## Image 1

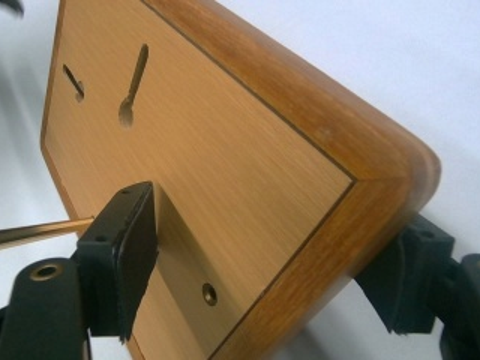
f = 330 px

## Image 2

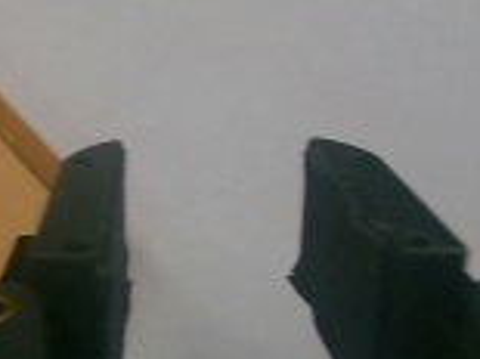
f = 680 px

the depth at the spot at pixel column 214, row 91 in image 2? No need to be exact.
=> ~0.25m
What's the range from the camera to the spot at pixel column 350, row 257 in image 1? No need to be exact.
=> ~0.07m
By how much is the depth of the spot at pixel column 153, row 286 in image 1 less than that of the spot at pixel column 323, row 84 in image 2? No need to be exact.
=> 0.16m
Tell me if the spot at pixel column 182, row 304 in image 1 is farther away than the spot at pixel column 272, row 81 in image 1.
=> yes
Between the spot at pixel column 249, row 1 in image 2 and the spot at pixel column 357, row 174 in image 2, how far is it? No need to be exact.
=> ~0.21m
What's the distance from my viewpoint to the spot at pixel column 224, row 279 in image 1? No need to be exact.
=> ~0.08m
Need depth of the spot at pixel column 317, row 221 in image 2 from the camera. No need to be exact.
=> ~0.10m
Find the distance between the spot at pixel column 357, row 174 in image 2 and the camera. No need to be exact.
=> ~0.09m
